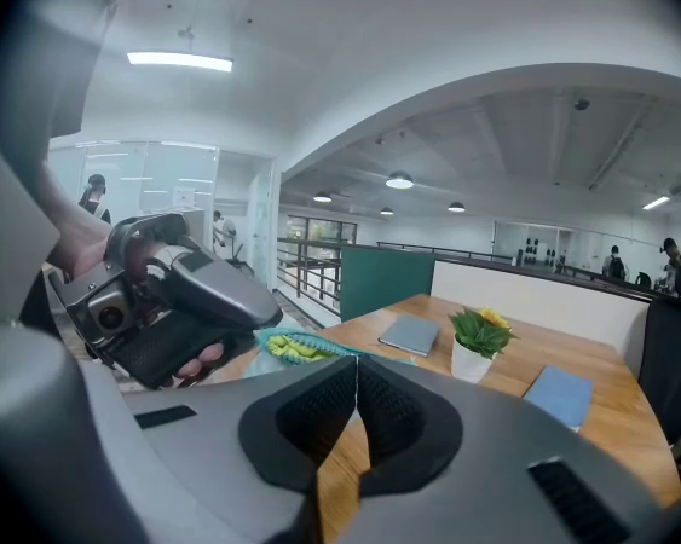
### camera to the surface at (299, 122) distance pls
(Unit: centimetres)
Roughly 245.9 cm

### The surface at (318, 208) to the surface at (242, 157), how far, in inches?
Roughly 106.2 in

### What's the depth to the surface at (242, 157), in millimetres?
Roughly 2569 mm

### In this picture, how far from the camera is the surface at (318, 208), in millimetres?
Roughly 5067 mm

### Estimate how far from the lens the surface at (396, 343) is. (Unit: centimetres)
Roughly 49.7 cm

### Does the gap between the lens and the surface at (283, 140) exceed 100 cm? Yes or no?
Yes

